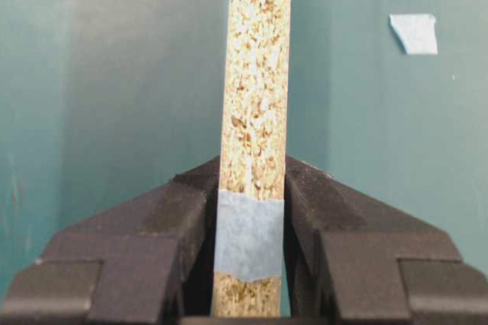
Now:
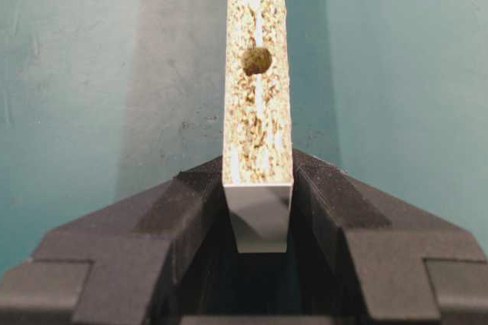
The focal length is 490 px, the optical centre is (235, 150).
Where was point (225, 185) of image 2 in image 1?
moved
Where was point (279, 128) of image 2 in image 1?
moved
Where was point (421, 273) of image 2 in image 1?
on the gripper
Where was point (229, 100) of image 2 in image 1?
moved
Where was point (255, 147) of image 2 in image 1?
moved
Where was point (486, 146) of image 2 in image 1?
out of view
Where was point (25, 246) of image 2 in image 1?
out of view
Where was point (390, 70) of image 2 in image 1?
hidden
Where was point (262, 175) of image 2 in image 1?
moved
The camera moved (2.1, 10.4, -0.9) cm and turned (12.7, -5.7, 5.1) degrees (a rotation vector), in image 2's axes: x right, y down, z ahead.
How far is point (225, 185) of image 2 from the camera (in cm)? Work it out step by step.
Same point in image 1: it moved, so can't triangulate
Depth ~ 11.4 cm
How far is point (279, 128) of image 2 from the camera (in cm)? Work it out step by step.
Same point in image 1: it moved, so can't triangulate
Depth ~ 12.0 cm
